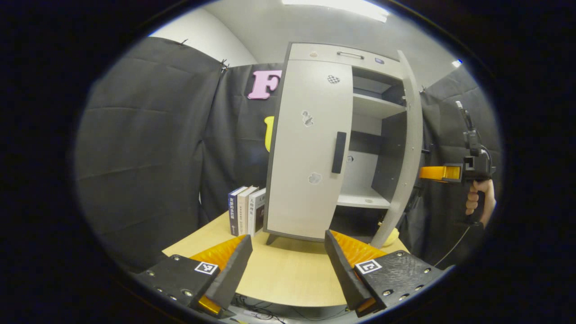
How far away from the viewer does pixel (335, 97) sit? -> 464 millimeters
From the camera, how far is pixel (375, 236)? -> 539 millimeters
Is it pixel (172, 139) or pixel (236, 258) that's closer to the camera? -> pixel (236, 258)
